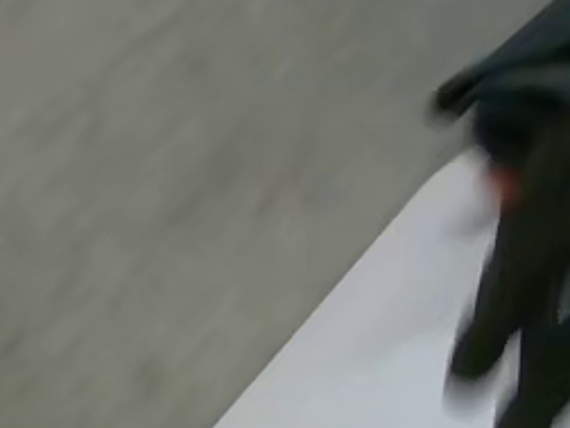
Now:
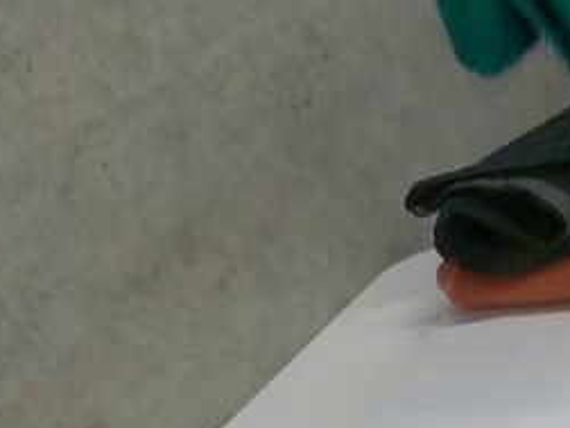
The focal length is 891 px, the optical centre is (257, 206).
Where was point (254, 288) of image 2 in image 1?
[297, 208]
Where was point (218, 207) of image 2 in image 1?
[251, 129]
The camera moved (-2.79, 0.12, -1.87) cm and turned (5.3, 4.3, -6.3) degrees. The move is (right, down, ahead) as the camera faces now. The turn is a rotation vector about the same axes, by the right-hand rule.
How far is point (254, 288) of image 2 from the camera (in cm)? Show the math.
In image 1: (297, 208)
Lens distortion: small
Without the rotation = (297, 208) rotated by (-5.3, -4.3, 6.3) degrees = (225, 291)
Disparity in x = 225 − 254 = -29 px
Pixels from centre = 225 − 257 = -32 px
Depth = (focal length × move right − pixels from centre × move ahead) ÷ disparity = (891 × (-2.79) − (-32) × (-1.87)) ÷ (-29) = (-2485.89 − 59.84) ÷ (-29) = -2545.73 ÷ (-29) = 87.8 cm
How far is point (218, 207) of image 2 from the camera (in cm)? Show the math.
In image 1: (251, 129)
Lens distortion: small
Without the rotation = (251, 129) rotated by (-5.3, -4.3, 6.3) degrees = (188, 208)
Disparity in x = 188 − 218 = -30 px
Pixels from centre = 188 − 257 = -69 px
Depth = (focal length × move right − pixels from centre × move ahead) ÷ disparity = (891 × (-2.79) − (-69) × (-1.87)) ÷ (-30) = (-2485.89 − 129.03) ÷ (-30) = -2614.92 ÷ (-30) = 87.2 cm
